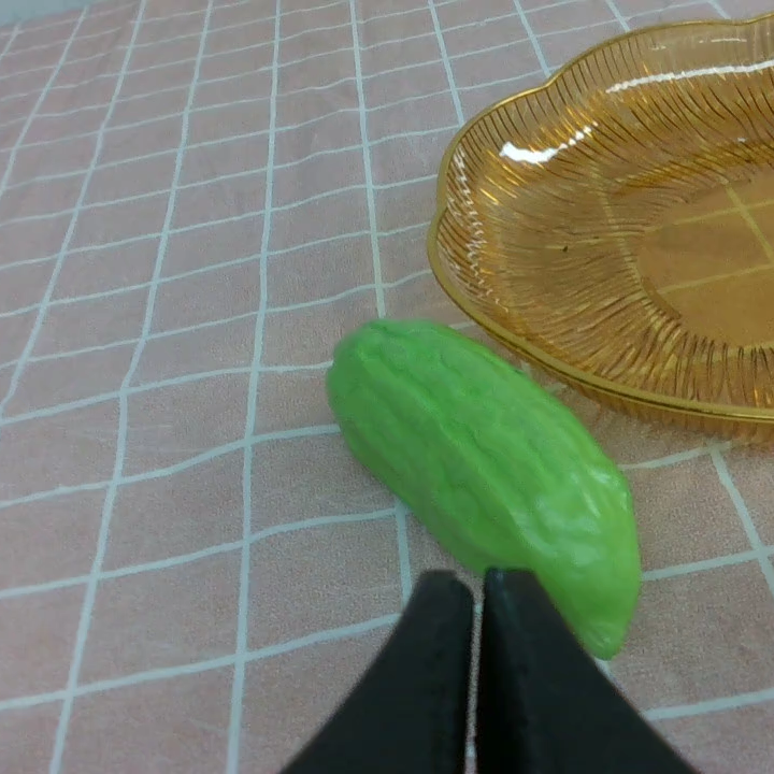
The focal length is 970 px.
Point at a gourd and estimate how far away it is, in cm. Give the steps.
Pixel: (474, 444)
Edges: (436, 539), (566, 409)
Size in pixels = √((566 − 436)² + (539 − 409)²) = 184 px
True size ≈ 4.8 cm
Depth = focal length × true size ÷ size in pixels = 970 × 4.8 ÷ 184 = 25.3 cm
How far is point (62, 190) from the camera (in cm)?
46.6
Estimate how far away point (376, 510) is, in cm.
28.4
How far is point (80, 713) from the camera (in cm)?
25.0
